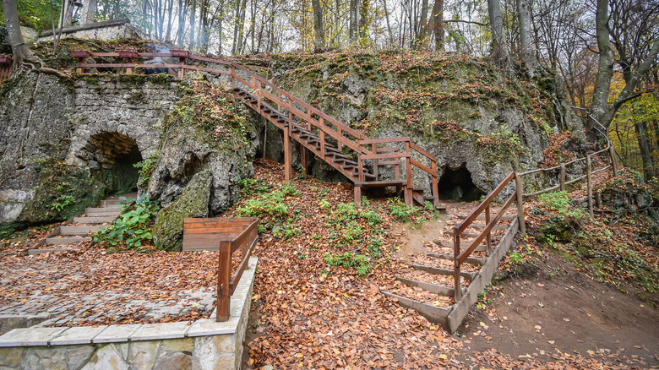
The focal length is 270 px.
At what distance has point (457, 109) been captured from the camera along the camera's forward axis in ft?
29.4

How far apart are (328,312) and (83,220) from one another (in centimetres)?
826

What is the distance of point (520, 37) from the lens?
11148 mm

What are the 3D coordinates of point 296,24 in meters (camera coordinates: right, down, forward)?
(-2.19, -10.84, 18.09)

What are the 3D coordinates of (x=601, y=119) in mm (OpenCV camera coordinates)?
(10764, -2587, 10617)

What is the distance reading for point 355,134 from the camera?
286 inches

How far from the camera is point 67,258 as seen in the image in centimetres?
611

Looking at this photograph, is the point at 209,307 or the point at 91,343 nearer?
the point at 91,343

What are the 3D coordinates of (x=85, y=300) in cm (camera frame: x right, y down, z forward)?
(-326, 154, 359)

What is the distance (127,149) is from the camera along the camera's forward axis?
989 cm

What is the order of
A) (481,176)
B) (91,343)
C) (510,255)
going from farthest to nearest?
(481,176)
(510,255)
(91,343)

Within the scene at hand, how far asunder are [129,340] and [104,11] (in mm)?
22392

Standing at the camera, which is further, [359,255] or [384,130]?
[384,130]

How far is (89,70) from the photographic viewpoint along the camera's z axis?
9695mm

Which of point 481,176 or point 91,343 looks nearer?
point 91,343

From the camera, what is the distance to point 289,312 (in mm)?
4000

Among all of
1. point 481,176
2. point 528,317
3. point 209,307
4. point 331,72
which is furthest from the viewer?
point 331,72

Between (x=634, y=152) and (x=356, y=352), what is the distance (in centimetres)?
2382

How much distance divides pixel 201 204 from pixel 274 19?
1513cm

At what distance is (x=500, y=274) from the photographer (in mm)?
4629

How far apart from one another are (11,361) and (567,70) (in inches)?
970

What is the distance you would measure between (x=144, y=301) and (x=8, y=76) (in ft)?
36.9

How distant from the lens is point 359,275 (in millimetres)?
4848
